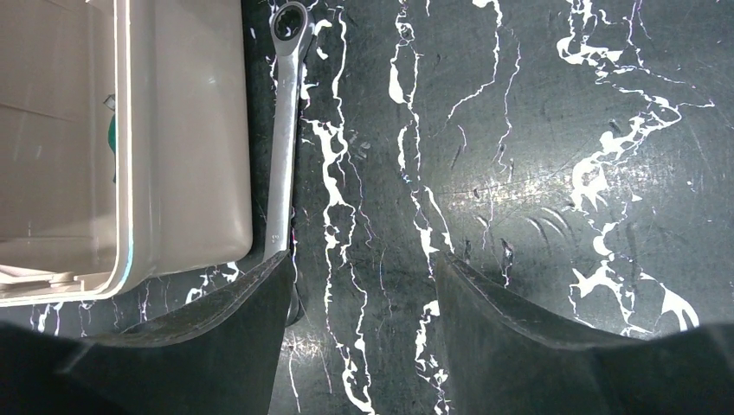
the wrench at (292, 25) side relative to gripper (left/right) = Left
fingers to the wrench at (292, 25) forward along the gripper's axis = 202 millimeters
